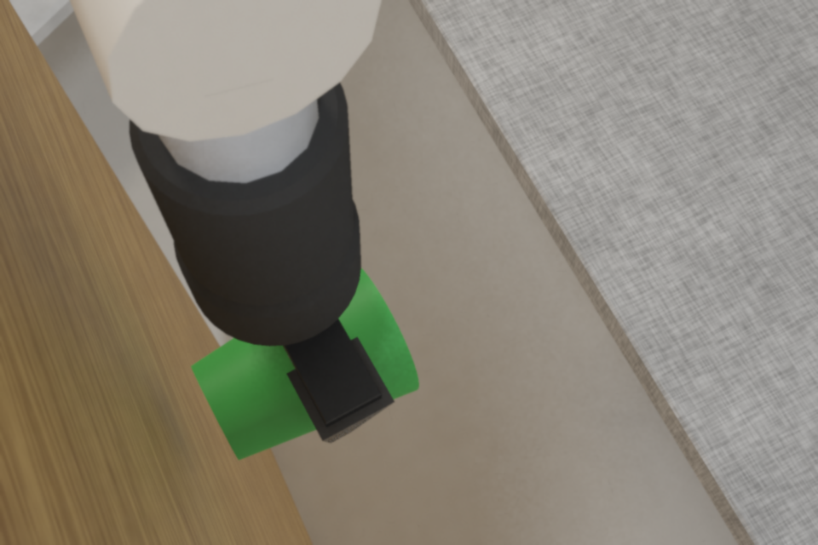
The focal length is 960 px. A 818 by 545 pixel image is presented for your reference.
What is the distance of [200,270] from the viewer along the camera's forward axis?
315 millimetres

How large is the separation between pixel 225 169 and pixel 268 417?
0.232 m

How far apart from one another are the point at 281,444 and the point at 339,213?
1.121 metres

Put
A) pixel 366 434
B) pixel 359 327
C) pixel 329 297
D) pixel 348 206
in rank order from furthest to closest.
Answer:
pixel 366 434
pixel 359 327
pixel 329 297
pixel 348 206

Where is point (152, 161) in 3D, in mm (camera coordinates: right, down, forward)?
(-71, -31, 269)

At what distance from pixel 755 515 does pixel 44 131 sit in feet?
1.509

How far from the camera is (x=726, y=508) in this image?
1.931ft

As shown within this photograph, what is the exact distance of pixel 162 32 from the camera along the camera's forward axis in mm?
184

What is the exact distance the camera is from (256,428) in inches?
18.52

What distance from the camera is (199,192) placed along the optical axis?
265mm

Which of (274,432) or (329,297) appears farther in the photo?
(274,432)

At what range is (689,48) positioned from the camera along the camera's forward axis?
27.77 inches

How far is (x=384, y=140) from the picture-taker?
1573 mm

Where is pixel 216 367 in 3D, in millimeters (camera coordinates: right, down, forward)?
(-95, 47, 474)

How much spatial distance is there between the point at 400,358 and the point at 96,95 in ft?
4.246

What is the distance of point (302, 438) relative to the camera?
1384mm

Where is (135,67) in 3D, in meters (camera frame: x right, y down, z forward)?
(-0.054, -0.040, 0.189)

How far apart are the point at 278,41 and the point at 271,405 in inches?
11.51

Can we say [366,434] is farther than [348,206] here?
Yes

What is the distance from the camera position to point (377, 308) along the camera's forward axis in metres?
0.475

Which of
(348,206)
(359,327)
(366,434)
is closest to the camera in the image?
(348,206)

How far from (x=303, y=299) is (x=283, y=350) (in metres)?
0.141

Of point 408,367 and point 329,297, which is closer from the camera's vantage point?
point 329,297
